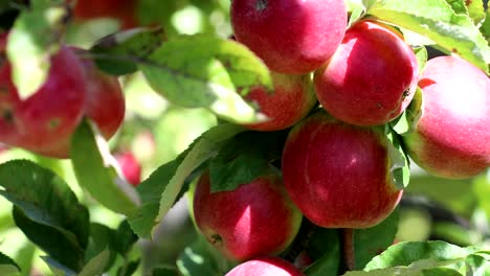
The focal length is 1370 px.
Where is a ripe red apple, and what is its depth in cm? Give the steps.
Position in the image: (339, 173)
Edges: (292, 129), (385, 216)
Size in pixels = sqrt((385 - 292)**2 + (216 - 129)**2) = 127 px
Physical size ~ 7.8 cm
Depth = focal length * physical size / size in pixels = 1370 * 7.8 / 127 = 84.1 cm
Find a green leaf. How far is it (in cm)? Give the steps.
Position in the image: (207, 75)
Edges: (140, 63), (271, 89)
Size in pixels = sqrt((271 - 140)**2 + (89 - 63)**2) = 134 px
Physical size ~ 6.7 cm
Depth = focal length * physical size / size in pixels = 1370 * 6.7 / 134 = 68.5 cm
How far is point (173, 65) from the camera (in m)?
0.693
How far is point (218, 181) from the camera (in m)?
0.847
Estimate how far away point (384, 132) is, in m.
0.836
